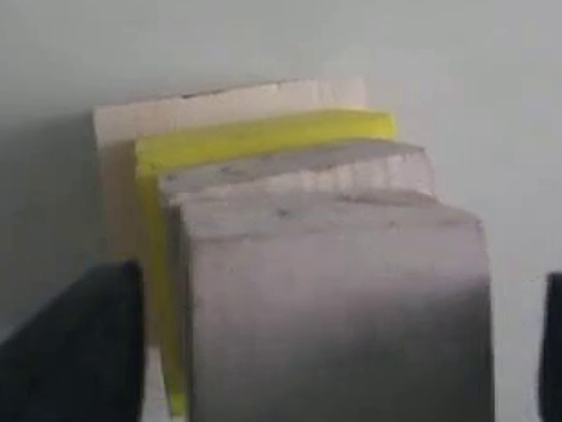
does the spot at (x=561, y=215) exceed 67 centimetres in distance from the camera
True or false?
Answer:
false
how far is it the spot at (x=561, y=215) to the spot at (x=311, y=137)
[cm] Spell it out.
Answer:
nineteen centimetres
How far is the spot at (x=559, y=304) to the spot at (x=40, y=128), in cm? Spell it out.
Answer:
twenty-five centimetres
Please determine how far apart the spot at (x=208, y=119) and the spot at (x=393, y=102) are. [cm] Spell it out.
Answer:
eleven centimetres
